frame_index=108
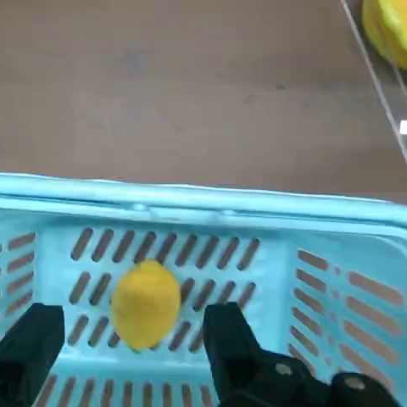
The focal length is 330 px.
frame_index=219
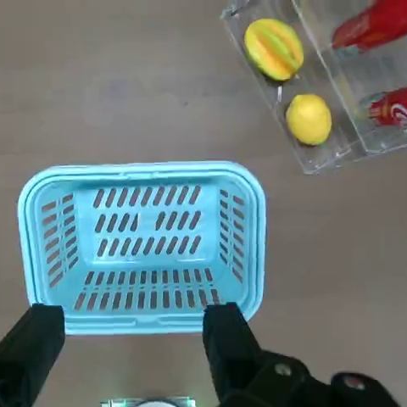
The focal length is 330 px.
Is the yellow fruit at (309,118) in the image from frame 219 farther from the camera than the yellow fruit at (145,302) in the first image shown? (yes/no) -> Yes.
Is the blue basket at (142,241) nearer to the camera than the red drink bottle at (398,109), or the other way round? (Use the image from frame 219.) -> The red drink bottle.
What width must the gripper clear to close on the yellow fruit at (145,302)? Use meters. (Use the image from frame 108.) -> 0.075 m.
